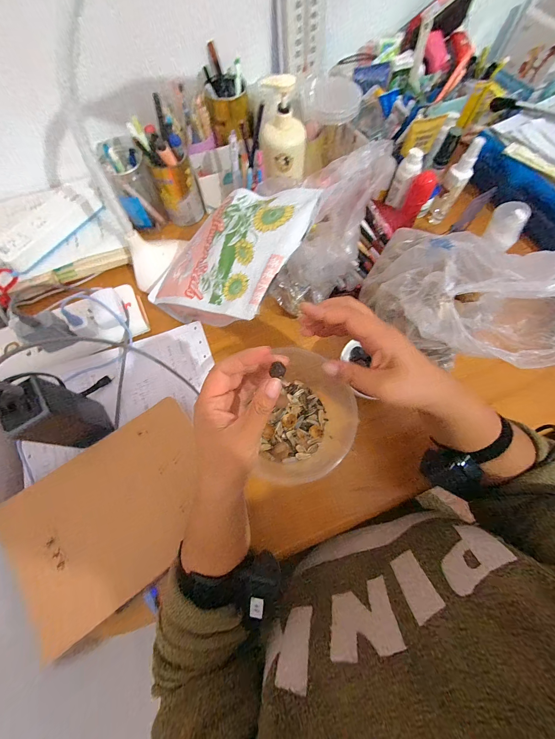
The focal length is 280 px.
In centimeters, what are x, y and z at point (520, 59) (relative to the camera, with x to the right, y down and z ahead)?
(54.0, -68.9, 61.6)

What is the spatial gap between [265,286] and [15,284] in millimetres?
453

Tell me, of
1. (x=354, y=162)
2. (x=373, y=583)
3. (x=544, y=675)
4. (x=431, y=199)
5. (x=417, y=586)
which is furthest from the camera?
(x=431, y=199)

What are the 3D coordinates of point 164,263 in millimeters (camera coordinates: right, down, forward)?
(-202, -189, 496)

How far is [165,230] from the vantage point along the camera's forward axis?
0.558 meters

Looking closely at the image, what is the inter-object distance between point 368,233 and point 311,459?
0.410 metres

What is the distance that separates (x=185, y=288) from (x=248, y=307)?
0.416 ft

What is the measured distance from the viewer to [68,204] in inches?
19.07

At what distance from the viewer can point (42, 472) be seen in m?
0.397

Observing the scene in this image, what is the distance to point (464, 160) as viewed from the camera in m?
0.482

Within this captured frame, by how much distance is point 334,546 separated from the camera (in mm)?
372

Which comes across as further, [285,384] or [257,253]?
[285,384]

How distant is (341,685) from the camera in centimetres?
22.8

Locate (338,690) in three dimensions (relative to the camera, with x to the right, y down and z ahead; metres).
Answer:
(0.050, 0.260, 0.225)

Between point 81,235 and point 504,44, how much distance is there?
1.029m

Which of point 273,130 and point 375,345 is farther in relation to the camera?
point 273,130

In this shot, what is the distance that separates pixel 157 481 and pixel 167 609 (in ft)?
0.457

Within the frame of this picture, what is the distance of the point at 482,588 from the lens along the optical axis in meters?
0.238

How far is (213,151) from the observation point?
1.752 feet

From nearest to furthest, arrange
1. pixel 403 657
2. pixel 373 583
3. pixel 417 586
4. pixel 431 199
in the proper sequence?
pixel 403 657
pixel 417 586
pixel 373 583
pixel 431 199

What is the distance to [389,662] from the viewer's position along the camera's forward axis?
0.757ft

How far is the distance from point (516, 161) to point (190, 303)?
628 mm
